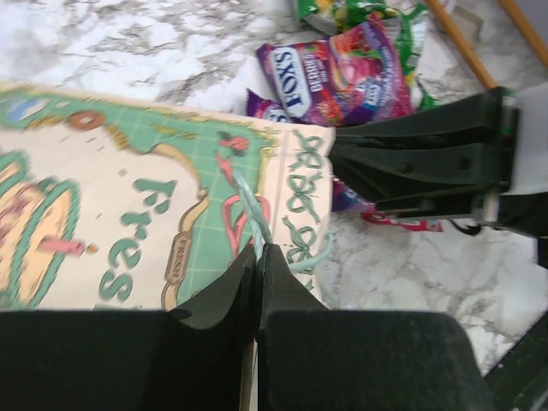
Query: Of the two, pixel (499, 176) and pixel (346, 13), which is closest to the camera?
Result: pixel (499, 176)
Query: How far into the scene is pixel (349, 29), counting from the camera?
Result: around 40.2 cm
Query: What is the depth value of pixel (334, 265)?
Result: around 37.3 cm
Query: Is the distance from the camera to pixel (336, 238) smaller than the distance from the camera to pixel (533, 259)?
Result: yes
